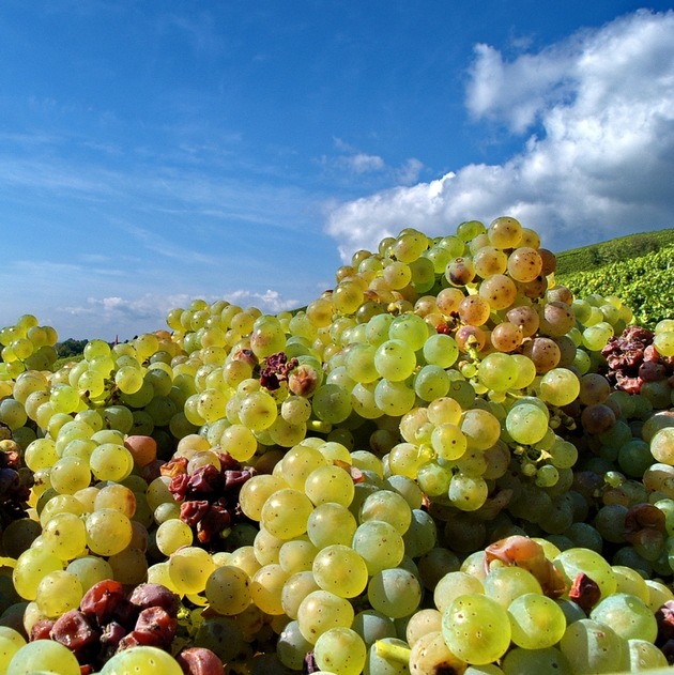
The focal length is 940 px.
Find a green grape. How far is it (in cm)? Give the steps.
Location: (476, 628)
Edges: (454, 599), (499, 658)
Size in the image = √((499 - 454)² + (658 - 599)²) = 74 px
Physical size ≈ 1.5 cm
Distance from the camera = focal length · physical size / size in the image = 940 · 1.5 / 74 = 19.1 cm
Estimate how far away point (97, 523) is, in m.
0.25
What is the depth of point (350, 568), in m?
0.22
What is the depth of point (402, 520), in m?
0.24
